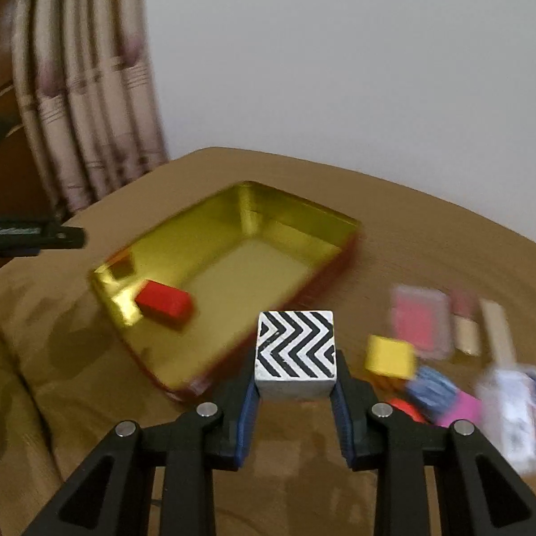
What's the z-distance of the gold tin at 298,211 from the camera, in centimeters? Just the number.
33.3
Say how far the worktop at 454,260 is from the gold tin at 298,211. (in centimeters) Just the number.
21.5
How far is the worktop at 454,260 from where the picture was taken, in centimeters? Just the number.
32.1
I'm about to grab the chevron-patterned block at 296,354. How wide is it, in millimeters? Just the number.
31
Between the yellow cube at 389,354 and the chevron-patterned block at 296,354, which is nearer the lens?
chevron-patterned block
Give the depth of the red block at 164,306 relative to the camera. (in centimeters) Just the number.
24.2
